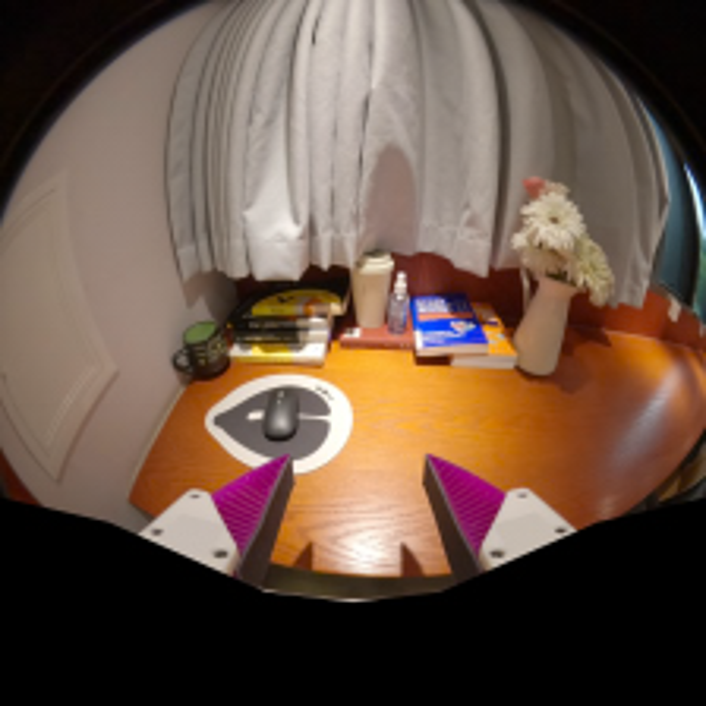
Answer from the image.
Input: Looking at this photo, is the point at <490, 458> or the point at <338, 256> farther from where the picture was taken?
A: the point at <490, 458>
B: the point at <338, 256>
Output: B
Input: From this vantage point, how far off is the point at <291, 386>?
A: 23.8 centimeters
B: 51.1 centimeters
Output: B
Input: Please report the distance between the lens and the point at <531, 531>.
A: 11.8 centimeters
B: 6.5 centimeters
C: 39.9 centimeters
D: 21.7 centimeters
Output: B
